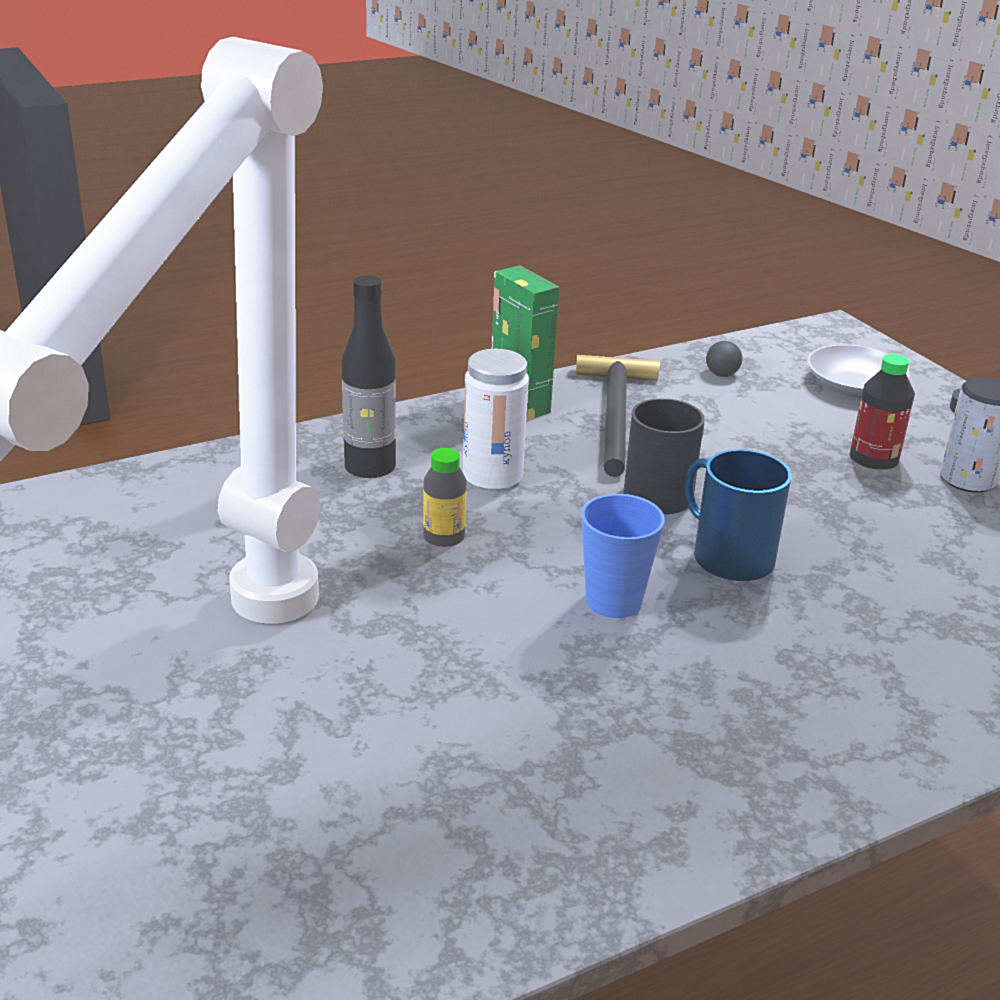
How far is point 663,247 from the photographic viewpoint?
399.9 centimetres

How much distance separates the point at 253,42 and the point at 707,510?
63.3 centimetres

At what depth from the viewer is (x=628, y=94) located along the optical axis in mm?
5002

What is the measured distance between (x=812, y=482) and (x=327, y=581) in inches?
23.24

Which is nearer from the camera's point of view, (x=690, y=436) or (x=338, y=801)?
(x=338, y=801)

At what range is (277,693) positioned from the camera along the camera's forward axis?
1175mm

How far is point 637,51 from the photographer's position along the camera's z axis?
16.065 feet

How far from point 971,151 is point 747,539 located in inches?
122.00

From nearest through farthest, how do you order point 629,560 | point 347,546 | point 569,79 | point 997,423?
point 629,560 → point 347,546 → point 997,423 → point 569,79

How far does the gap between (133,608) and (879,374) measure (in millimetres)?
880

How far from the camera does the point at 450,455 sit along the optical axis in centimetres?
135.1

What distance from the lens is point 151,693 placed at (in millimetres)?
1168

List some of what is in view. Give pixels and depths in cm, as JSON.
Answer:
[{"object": "bowl", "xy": [846, 366], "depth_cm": 178.4}, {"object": "bottle", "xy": [883, 415], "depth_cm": 152.3}]

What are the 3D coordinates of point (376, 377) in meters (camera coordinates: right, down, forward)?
(-0.136, -0.135, 1.431)

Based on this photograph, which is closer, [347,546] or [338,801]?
[338,801]

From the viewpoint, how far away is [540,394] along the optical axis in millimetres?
1622

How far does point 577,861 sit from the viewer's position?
1.021 meters

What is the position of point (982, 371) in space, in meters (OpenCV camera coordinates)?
(1.241, -0.331, 3.341)
